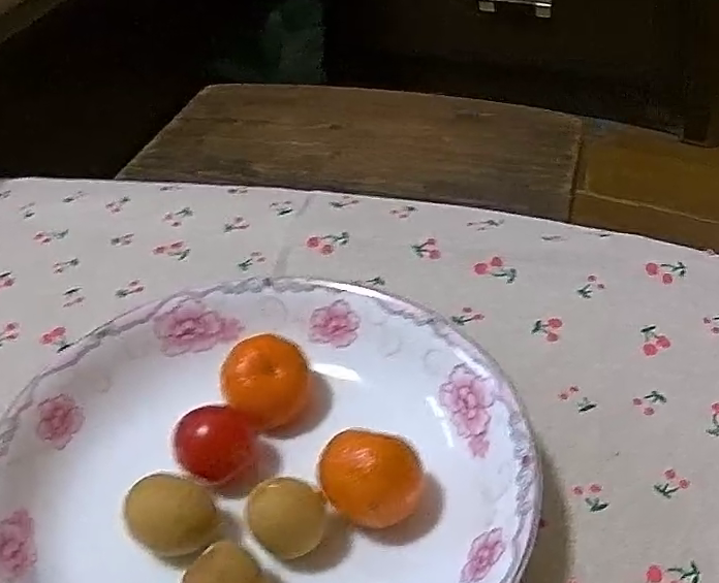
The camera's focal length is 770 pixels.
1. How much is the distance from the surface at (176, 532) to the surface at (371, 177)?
Just about 27.2 cm.
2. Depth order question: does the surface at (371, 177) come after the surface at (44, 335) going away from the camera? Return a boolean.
true
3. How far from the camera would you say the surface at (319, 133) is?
Close to 49.6 cm.
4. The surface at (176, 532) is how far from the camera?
Approximately 22.6 cm.
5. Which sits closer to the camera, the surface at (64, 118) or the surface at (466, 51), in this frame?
Looks like the surface at (64, 118).
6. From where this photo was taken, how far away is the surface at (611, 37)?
Looks like 94.7 cm.
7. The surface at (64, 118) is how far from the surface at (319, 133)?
Somewhere around 23.2 cm.
